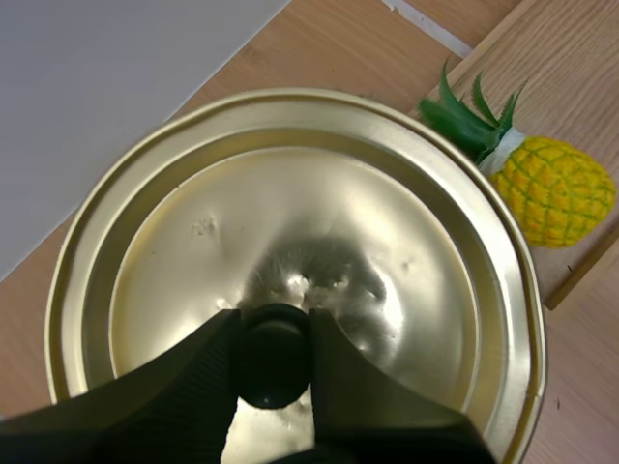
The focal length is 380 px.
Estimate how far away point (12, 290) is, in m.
0.289
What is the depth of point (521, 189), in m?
0.209
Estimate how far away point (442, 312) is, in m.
0.137
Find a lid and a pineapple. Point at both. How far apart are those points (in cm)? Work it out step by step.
Lid: pixel (302, 198), depth ~ 14.0 cm
Pineapple: pixel (557, 192), depth ~ 20.1 cm
Difference across the image ~ 13.6 cm
Depth difference = 20.1 - 14.0 = 6.1 cm
Total distance = sqrt(difference across the image**2 + depth difference**2) = sqrt(13.6**2 + 6.1**2) = 14.9 cm
